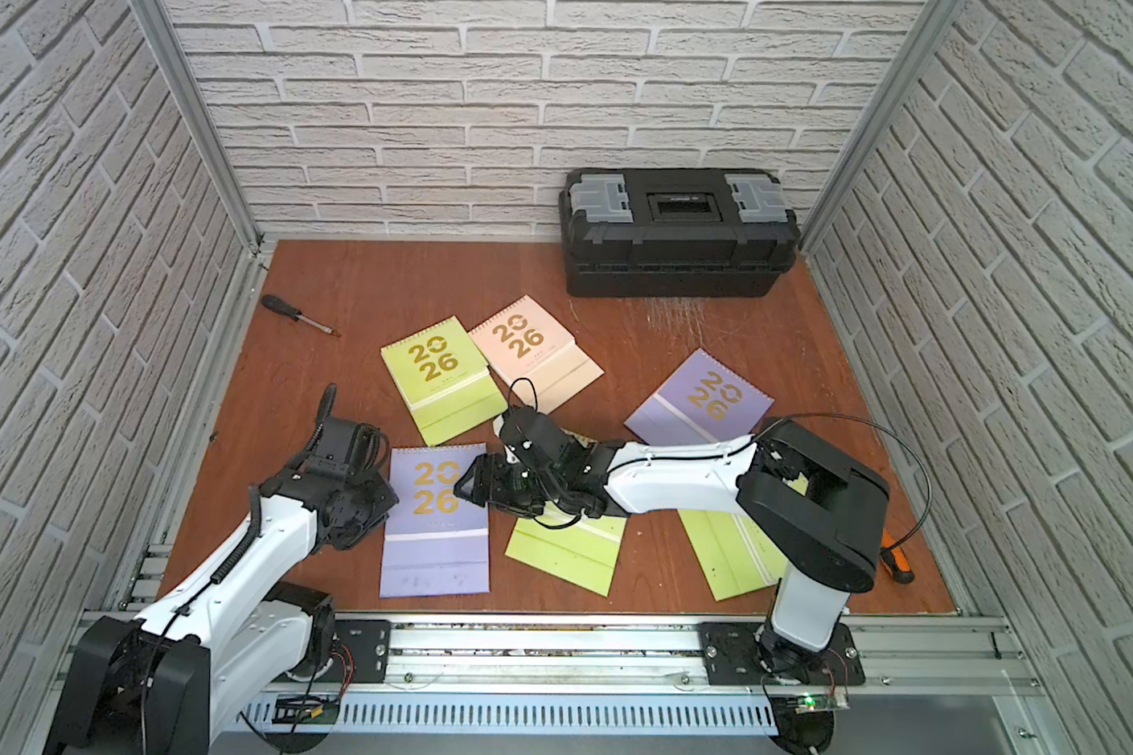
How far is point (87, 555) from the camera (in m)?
0.79
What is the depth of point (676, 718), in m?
0.72
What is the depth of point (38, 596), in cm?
70.4
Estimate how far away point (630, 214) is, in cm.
103.3
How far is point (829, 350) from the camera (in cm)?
106.7
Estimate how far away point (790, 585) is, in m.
0.58
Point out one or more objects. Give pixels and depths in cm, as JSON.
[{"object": "black handled screwdriver", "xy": [275, 305], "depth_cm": 110.9}, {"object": "black plastic toolbox", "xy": [626, 231], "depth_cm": 101.4}]
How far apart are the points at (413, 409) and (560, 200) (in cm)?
49.5
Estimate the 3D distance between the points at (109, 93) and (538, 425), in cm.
74.7
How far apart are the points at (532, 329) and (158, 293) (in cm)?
62.8
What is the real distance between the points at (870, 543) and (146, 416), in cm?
96.0
